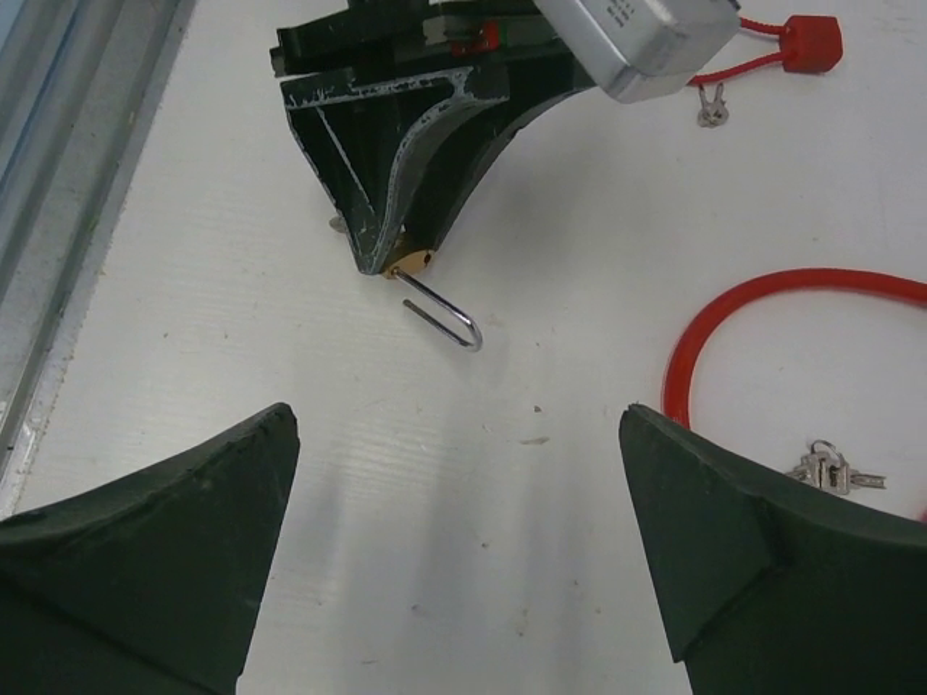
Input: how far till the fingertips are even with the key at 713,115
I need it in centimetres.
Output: 26.4 cm
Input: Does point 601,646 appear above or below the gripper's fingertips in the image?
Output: Below
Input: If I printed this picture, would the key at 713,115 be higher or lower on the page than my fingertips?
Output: Higher
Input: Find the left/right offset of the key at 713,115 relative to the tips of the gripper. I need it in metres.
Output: Right 0.159 m
